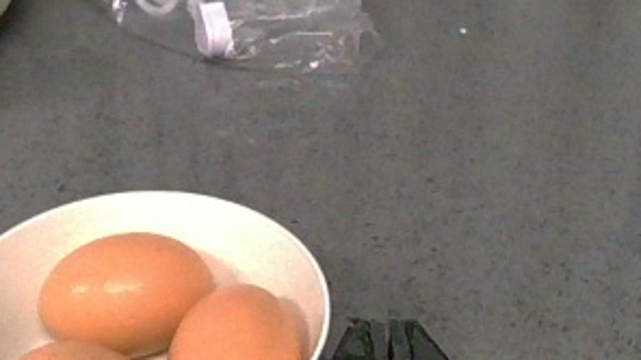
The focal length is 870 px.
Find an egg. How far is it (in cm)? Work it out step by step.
Position in the image: (122, 291)
Edge pixels: (50, 271), (189, 306)
Size in the image = √((189 - 50)² + (306 - 271)²) = 143 px
Actual size ≈ 4.9 cm
Distance = focal length · actual size / size in the image = 870 · 4.9 / 143 = 29.8 cm
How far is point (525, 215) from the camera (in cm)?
39.0
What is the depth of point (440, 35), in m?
0.567
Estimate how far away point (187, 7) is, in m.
0.528
